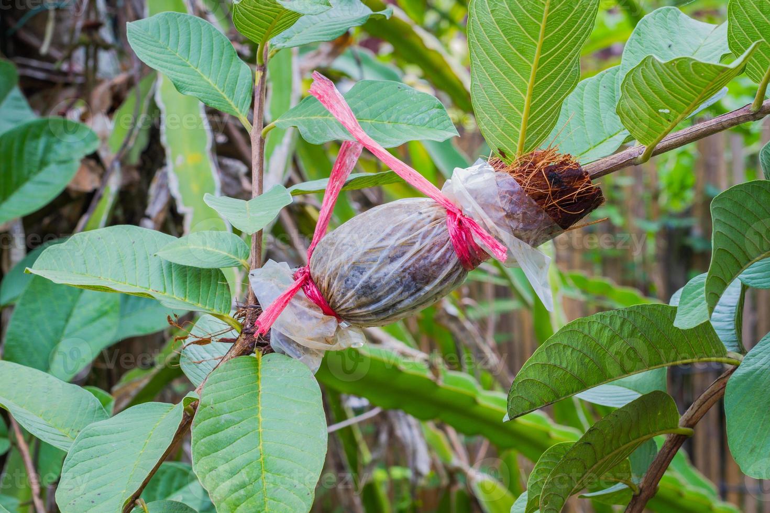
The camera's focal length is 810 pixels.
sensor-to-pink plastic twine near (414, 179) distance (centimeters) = 41
